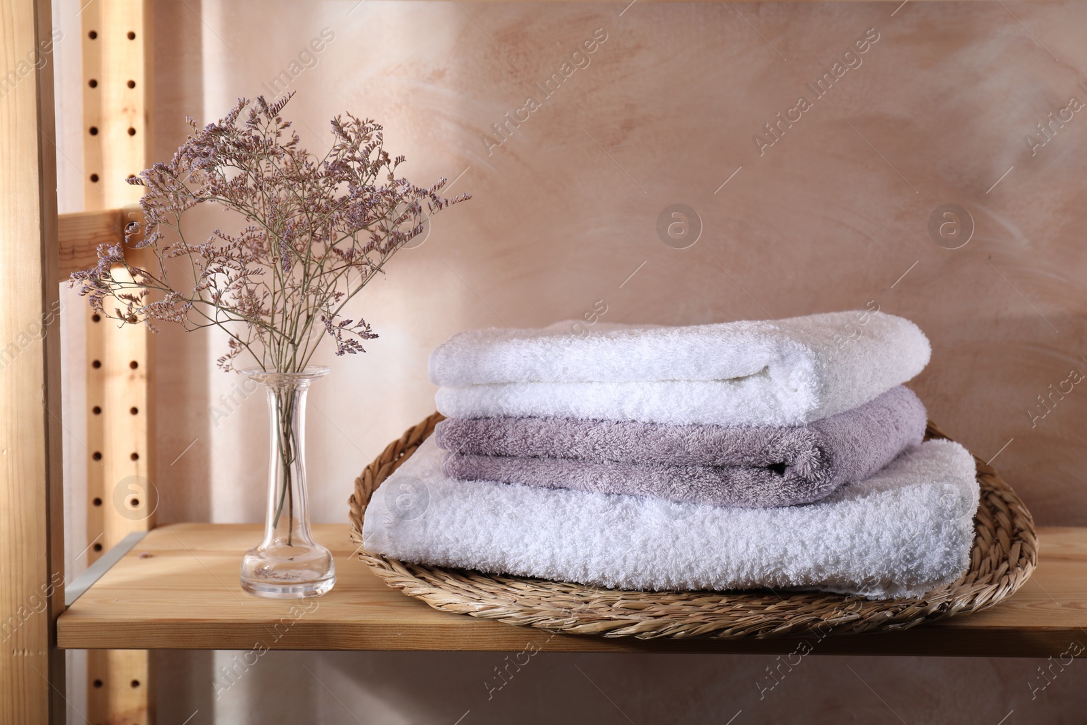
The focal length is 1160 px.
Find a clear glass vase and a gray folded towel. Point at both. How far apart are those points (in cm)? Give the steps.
Clear glass vase: pixel (287, 499), depth ≈ 67.7 cm
Gray folded towel: pixel (687, 456), depth ≈ 63.5 cm
Gap in the image plane ≈ 23.0 cm
Depth gap = 67.7 - 63.5 = 4.2 cm
Straight-line distance = sqrt(gap in the image plane^2 + depth gap^2) = sqrt(23.0^2 + 4.2^2) = 23.4 cm
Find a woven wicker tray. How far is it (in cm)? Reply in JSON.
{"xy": [708, 609], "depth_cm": 60.5}
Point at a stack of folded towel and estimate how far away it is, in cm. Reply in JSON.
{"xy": [689, 460], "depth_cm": 63.6}
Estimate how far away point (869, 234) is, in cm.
84.5
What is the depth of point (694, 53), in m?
0.836
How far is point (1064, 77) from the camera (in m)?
0.830
